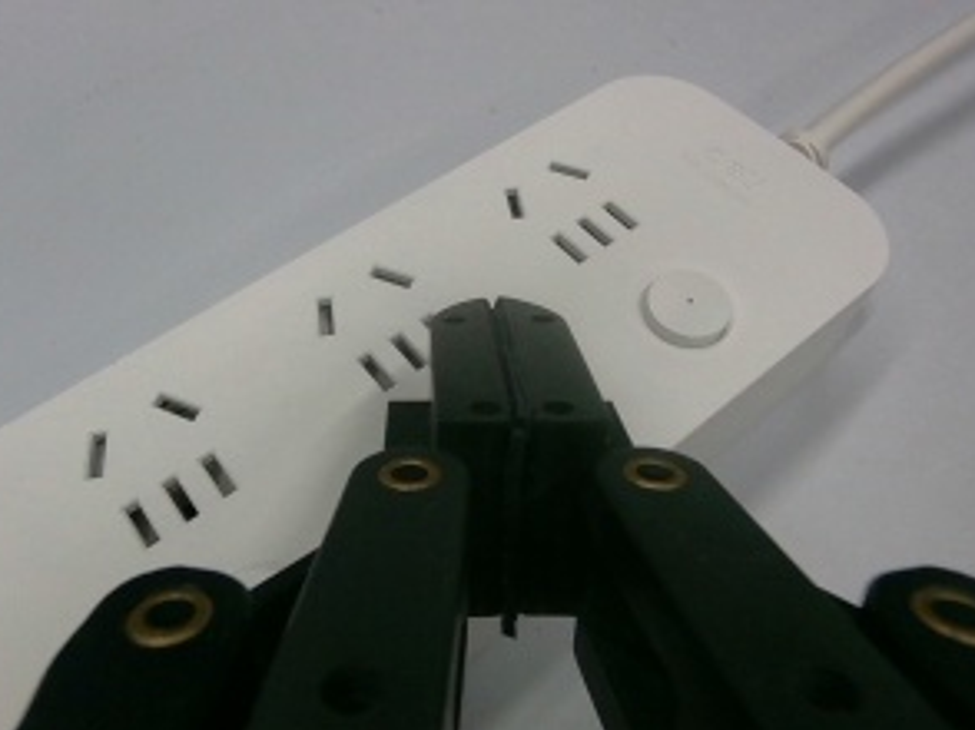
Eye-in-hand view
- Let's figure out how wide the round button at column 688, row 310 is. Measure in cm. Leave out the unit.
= 1.5
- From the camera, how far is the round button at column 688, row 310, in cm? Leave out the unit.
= 12.0
